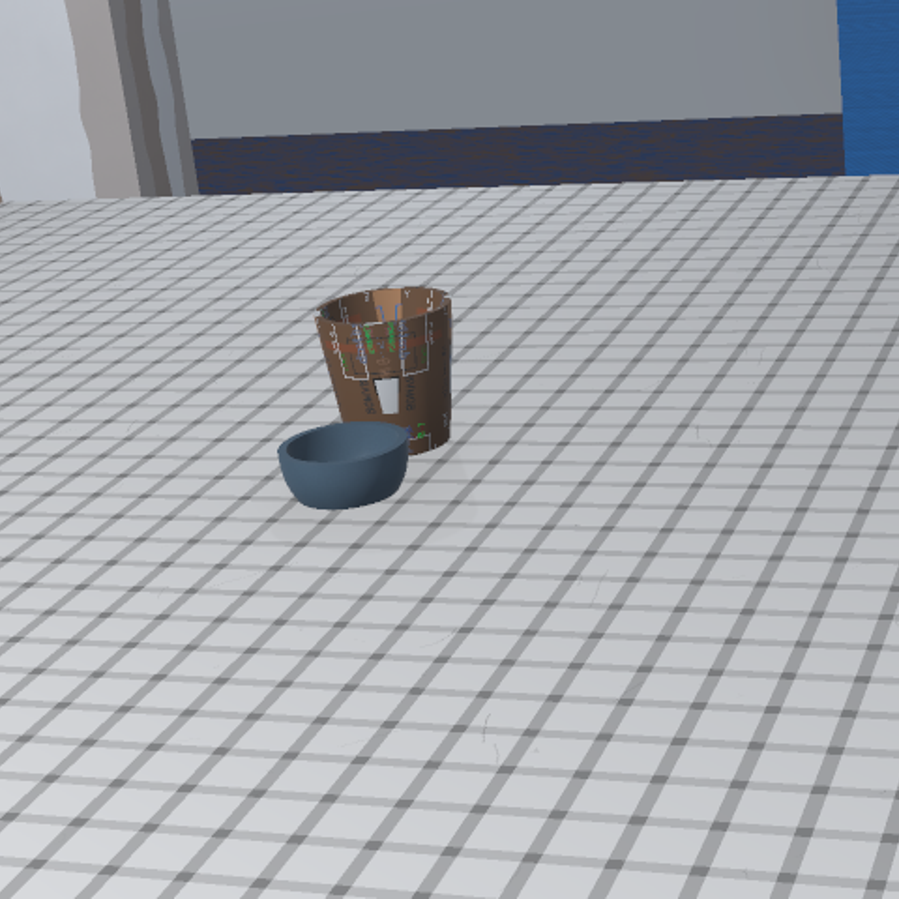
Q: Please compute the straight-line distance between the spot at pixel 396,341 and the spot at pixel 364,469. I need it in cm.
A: About 6.4 cm
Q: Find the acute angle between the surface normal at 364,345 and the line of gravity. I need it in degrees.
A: About 84 deg
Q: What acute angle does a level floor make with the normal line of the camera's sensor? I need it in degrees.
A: About 19 deg
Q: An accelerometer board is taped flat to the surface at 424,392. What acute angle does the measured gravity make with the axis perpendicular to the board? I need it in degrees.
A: About 83 deg
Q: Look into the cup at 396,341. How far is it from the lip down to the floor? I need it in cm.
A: About 5.7 cm
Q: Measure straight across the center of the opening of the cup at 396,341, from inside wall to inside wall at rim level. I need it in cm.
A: About 5.2 cm
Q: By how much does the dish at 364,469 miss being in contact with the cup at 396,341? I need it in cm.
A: About 0.9 cm
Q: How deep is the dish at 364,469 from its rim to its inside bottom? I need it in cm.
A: About 1.7 cm
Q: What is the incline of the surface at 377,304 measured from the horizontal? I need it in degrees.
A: About 84 deg
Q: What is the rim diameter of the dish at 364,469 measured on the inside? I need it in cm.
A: About 4.5 cm
